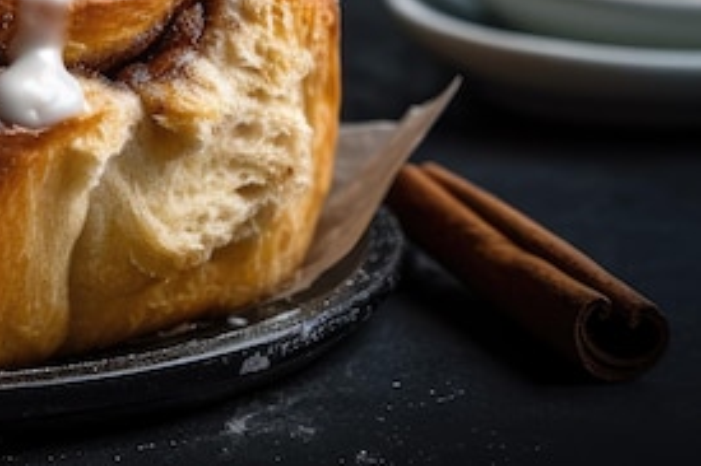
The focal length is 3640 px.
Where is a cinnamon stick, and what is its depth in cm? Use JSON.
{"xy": [531, 273], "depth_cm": 57.6}
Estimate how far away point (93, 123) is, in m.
0.533
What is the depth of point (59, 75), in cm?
53.3
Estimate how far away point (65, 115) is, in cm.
52.9
